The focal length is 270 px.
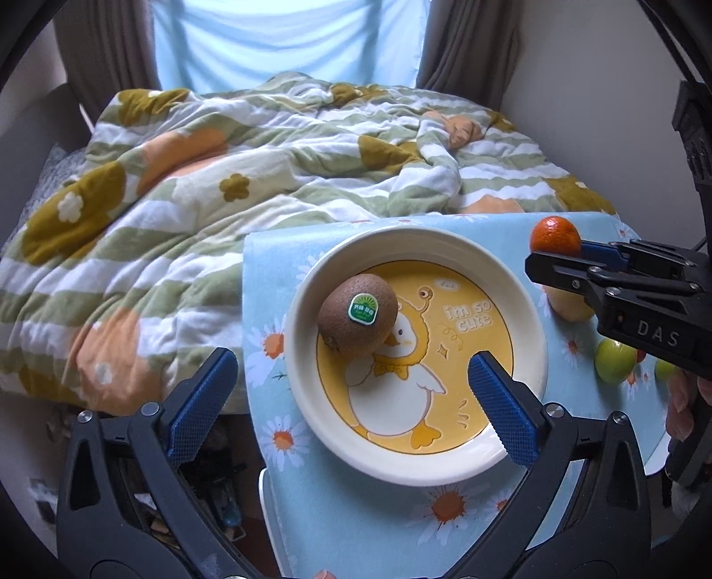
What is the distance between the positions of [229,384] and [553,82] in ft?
4.560

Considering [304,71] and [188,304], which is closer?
[188,304]

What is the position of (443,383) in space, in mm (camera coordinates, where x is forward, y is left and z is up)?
(184, -67, -83)

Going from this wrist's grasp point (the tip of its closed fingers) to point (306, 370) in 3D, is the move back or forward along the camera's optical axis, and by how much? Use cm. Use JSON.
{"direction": "forward", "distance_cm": 3.7}

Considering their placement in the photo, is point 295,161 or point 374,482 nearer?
point 374,482

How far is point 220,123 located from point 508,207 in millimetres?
729

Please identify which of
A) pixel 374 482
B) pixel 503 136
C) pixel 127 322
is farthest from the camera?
pixel 503 136

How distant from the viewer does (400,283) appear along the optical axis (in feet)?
0.753

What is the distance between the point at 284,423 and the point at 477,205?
22.68 inches

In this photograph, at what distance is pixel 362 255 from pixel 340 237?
51 millimetres

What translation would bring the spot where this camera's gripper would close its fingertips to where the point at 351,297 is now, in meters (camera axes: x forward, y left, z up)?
(0.046, 0.001, 0.019)

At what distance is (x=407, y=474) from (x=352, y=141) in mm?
639

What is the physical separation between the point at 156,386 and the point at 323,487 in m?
0.367

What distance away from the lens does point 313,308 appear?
189 mm

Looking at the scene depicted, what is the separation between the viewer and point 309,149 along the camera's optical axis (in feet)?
1.925

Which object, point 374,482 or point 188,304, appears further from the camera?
point 188,304

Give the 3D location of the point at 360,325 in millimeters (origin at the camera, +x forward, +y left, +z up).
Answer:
(169, -4, -33)

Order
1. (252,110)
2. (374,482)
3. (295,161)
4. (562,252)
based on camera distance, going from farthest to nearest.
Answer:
(252,110), (295,161), (374,482), (562,252)

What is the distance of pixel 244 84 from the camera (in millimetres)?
1017

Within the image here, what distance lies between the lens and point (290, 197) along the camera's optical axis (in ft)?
1.810

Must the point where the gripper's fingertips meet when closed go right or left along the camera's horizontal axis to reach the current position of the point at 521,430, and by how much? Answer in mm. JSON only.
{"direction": "right", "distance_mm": 52}

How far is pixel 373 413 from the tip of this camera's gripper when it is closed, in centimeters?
7.4

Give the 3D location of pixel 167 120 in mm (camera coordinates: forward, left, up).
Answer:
(534, 509, 413)

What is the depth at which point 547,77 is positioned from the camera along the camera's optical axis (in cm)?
73.2

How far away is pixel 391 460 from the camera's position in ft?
0.459

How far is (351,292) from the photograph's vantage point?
7.07 inches

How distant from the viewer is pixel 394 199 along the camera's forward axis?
51.8 centimetres
